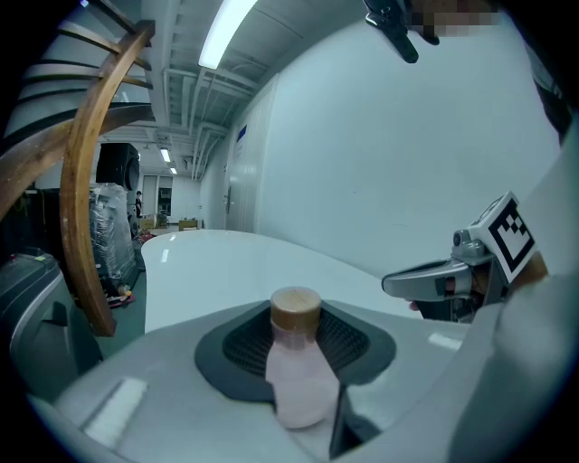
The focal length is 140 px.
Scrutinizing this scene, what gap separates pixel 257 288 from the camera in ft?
0.90

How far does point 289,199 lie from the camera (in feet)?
2.24

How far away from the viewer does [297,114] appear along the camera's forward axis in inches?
24.18

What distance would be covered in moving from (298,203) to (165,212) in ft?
15.17

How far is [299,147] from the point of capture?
2.009 ft

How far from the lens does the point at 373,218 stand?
0.38 meters

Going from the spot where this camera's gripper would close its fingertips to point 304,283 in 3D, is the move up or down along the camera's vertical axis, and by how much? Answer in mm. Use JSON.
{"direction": "down", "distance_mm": 65}

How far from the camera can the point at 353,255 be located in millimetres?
435

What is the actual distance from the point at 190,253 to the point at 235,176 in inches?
48.06

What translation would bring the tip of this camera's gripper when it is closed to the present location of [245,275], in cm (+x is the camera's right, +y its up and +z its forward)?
(-12.2, -4.9, 20.9)

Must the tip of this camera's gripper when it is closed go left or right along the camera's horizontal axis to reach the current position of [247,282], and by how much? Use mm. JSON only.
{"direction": "left", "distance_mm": 108}

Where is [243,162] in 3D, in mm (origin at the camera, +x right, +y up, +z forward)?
(-457, 676, 1170)

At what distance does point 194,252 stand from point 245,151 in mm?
1147

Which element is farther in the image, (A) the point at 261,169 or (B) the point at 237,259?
(A) the point at 261,169

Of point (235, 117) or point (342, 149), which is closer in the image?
point (342, 149)

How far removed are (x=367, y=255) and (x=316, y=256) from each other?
182mm

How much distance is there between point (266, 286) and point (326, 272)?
0.18 m

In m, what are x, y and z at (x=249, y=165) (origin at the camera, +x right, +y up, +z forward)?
(-0.363, 0.575, 1.063)

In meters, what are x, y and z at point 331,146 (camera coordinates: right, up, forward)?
(0.156, 0.345, 0.480)

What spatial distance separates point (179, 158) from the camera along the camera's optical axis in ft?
9.24

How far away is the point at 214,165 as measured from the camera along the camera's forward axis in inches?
94.39

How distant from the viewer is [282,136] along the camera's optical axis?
0.71 meters

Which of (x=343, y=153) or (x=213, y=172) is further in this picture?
(x=213, y=172)

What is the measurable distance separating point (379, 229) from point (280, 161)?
2.063 feet

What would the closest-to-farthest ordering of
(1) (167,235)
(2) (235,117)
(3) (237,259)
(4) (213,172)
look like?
(3) (237,259), (1) (167,235), (2) (235,117), (4) (213,172)

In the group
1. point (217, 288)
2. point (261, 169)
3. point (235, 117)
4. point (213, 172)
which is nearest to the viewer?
point (217, 288)

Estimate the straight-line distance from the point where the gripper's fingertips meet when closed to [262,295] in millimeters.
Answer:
173
